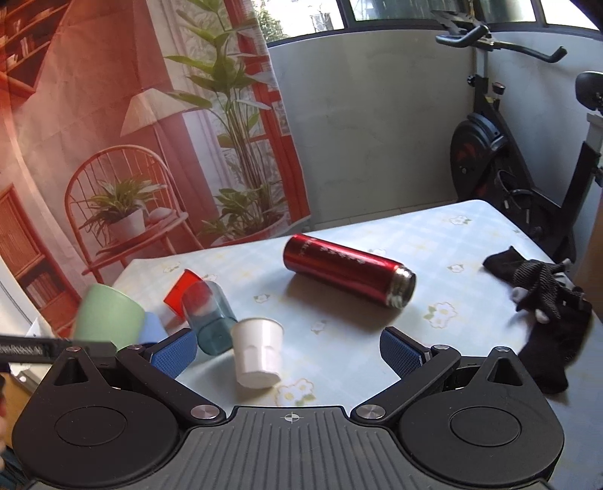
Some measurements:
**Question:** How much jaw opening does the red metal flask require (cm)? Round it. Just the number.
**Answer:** 5

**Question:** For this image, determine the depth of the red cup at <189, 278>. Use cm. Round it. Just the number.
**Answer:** 43

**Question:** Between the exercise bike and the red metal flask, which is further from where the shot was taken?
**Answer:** exercise bike

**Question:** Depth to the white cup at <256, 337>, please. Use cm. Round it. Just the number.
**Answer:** 30

